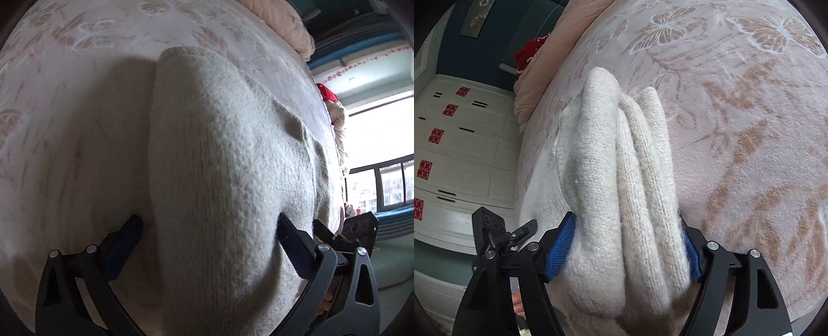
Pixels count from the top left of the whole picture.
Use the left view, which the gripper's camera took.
Which of these two is further from the camera: pixel x=188, y=59, the cream fuzzy knit sweater at pixel x=220, y=168? Reply in plain English.
Answer: Pixel x=188, y=59, it's more distant.
How far does the camera sit from pixel x=91, y=61? No need to be exact. Reply in plain English.
Answer: I'd estimate 9 cm.
What's the z-distance of pixel x=106, y=81 from the camera? No need to be exact. Reply in plain English.
Answer: Close to 10 cm.
What's the z-distance of pixel x=151, y=262 from the camera? No need to be exact. Reply in plain English.
Answer: The camera is 10 cm from pixel x=151, y=262.
